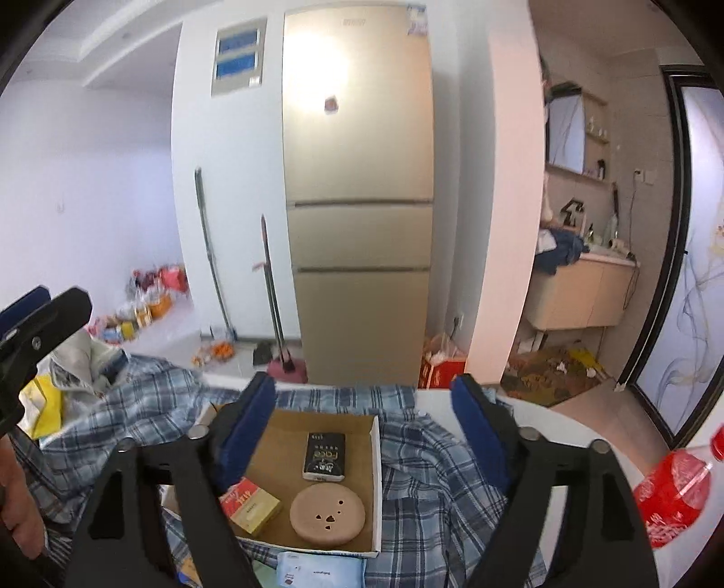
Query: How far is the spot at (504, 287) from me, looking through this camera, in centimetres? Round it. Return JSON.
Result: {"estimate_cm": 110}
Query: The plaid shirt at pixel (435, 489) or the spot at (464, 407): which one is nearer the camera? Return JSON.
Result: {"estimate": "spot at (464, 407)"}
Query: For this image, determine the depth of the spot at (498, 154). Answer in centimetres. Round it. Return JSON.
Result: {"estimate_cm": 86}
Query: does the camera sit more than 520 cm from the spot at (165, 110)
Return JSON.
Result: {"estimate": false}
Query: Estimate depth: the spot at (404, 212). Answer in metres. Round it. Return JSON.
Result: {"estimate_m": 0.91}
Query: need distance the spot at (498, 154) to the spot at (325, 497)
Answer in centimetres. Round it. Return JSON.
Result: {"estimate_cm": 114}
